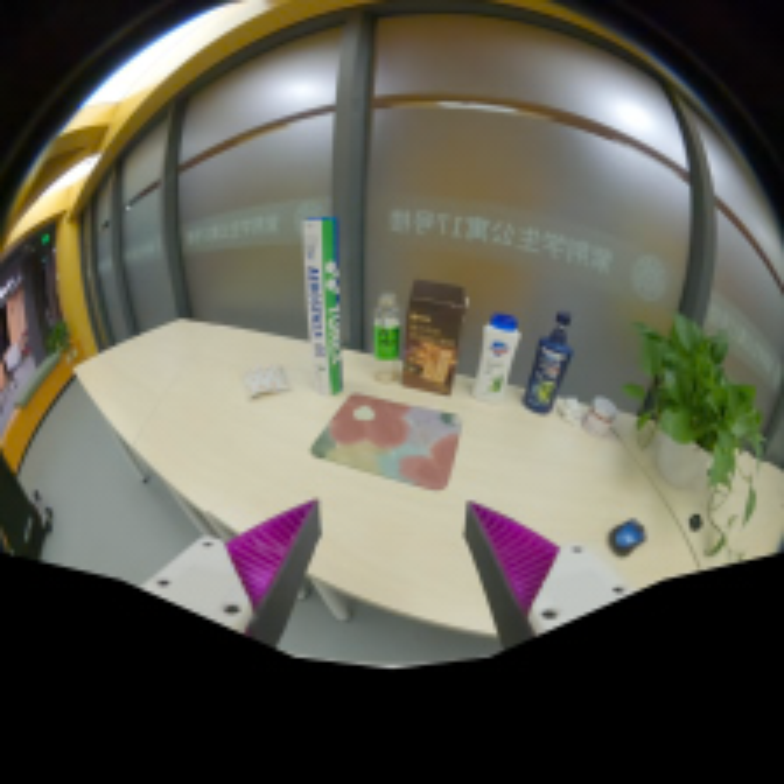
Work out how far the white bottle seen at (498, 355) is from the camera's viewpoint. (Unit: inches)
24.4 inches

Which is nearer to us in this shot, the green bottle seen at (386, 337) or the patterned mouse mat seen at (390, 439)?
the patterned mouse mat

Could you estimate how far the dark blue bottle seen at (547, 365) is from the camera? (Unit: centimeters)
59.6 centimeters

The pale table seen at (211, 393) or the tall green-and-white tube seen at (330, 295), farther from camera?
the pale table

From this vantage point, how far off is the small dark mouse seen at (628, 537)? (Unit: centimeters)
33.9 centimeters

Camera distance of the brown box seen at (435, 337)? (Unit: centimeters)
63.7 centimeters

